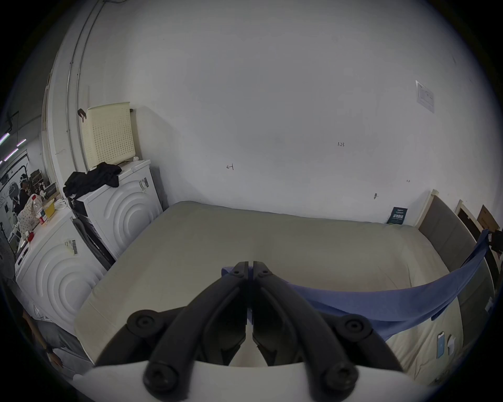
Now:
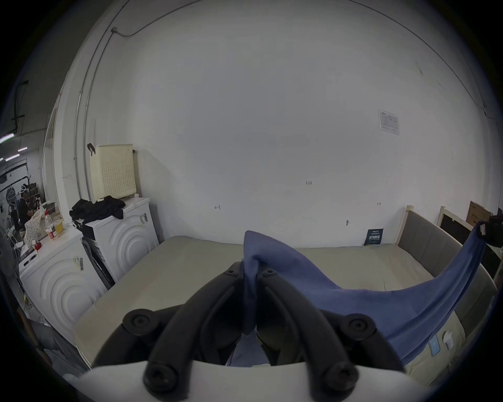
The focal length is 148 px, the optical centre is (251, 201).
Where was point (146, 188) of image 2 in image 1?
[146, 149]
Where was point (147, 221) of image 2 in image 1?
[147, 186]
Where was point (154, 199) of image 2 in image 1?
[155, 161]
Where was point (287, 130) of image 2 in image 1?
[319, 81]
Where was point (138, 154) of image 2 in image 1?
[136, 113]
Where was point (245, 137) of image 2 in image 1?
[267, 84]
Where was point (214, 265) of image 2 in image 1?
[226, 237]
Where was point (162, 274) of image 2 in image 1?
[165, 249]
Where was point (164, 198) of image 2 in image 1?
[167, 159]
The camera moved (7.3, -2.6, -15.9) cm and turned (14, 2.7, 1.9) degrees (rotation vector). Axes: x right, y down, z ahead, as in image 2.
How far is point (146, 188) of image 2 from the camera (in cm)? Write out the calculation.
Same point in image 1: (146, 149)
Lens distortion: too large to triangulate
Depth by eye: about 115.1 cm
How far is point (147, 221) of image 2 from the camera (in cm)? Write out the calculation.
Same point in image 1: (147, 186)
Lens distortion: too large to triangulate
Depth by eye: about 100.6 cm
